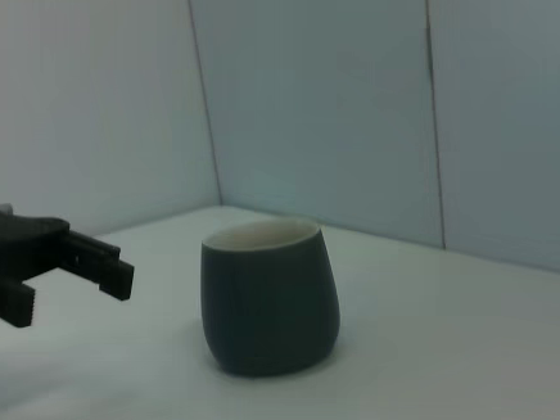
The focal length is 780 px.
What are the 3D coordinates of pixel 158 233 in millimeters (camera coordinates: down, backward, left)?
(28, -930, 146)

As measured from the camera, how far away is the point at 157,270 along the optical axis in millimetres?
778

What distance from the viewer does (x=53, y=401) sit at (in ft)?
1.671

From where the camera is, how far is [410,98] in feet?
2.351

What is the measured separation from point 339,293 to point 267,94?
0.330 m

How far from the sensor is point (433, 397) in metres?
0.459

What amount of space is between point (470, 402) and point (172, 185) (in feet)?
2.066

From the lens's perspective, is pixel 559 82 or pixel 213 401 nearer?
pixel 213 401

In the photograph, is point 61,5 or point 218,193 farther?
point 218,193

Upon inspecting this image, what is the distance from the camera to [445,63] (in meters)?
0.674

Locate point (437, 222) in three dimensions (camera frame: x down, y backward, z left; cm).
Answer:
(1.2, -72.7, -14.6)

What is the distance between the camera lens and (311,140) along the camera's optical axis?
854 mm

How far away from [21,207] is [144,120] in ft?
0.615

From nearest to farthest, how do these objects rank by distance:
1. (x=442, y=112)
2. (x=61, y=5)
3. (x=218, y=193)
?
1. (x=442, y=112)
2. (x=61, y=5)
3. (x=218, y=193)

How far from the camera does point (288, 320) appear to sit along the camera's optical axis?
1.637 feet

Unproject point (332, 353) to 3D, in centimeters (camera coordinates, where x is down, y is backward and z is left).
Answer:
(9.9, -53.4, -3.6)

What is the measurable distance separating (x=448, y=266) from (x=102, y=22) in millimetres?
519

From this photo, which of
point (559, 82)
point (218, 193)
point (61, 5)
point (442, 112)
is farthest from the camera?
point (218, 193)

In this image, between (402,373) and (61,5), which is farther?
(61,5)

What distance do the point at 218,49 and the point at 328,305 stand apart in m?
0.526

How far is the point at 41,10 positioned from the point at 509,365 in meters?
0.666

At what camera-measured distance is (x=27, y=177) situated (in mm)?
906

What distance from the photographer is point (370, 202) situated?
2.617 ft
